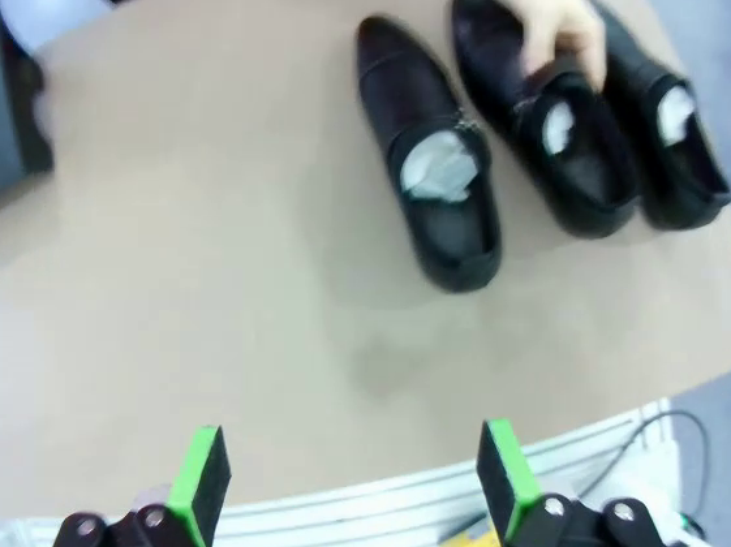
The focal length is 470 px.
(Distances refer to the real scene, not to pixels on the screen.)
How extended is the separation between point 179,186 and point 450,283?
0.28 meters

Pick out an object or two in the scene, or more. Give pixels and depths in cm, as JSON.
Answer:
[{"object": "table", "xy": [256, 301], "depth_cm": 42.8}]

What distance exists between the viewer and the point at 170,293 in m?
0.43

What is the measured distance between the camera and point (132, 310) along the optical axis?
1.426ft

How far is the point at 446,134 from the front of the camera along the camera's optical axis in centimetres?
33.3

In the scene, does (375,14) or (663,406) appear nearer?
(375,14)

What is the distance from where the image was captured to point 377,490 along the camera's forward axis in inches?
21.20

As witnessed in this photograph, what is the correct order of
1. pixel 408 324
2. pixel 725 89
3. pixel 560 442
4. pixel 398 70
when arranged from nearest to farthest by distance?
pixel 398 70, pixel 408 324, pixel 560 442, pixel 725 89

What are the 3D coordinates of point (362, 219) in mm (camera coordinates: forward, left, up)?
(427, 2, 49)

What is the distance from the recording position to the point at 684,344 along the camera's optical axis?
0.40m

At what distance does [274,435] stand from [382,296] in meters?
0.17

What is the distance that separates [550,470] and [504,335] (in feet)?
0.79

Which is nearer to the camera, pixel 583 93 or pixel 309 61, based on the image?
pixel 583 93

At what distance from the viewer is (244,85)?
0.44m

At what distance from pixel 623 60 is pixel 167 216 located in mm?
461

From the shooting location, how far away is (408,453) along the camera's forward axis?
16.26 inches

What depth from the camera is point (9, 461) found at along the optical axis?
0.43 metres

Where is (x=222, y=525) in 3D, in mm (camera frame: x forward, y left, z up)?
(549, 189, -335)
